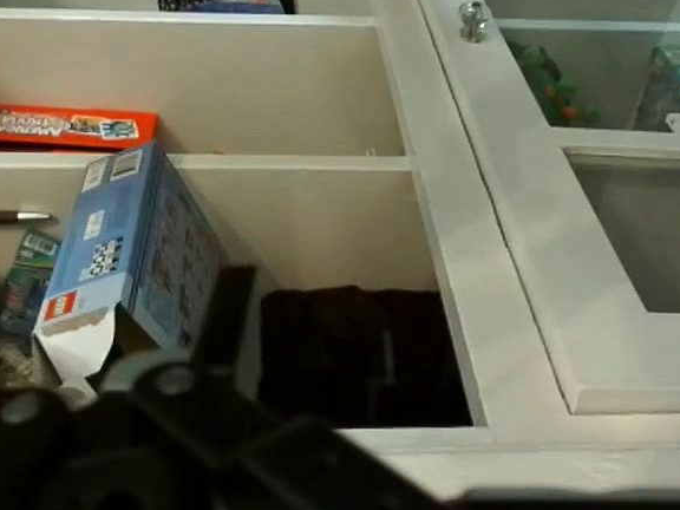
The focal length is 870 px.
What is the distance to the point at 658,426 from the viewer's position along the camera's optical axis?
0.453 meters

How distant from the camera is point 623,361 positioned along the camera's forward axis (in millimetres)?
475

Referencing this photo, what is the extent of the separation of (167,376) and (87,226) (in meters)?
0.506

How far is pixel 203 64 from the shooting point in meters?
0.924

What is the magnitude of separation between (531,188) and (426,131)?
4.77 inches

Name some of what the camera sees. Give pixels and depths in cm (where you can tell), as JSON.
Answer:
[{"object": "glass door", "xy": [508, 180]}, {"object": "blue LEGO box", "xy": [118, 233], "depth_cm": 57.3}, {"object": "red game box", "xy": [21, 124], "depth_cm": 89.8}]

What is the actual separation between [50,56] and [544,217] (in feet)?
1.911

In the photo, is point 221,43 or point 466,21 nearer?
point 466,21

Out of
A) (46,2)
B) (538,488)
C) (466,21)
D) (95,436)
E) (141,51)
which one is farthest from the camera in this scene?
(46,2)

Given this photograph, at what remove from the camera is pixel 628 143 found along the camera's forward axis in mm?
678

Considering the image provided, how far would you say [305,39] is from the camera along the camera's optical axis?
0.917m

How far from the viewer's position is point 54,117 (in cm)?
91.4

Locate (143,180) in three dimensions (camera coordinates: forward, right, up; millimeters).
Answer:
(617, -141, 54)

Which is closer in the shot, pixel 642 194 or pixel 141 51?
pixel 642 194

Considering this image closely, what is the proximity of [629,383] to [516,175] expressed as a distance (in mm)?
206

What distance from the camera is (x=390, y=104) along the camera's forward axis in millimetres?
961

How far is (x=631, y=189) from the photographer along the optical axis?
2.136ft

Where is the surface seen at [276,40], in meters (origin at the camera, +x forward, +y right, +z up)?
(0.915, -0.068, 0.230)
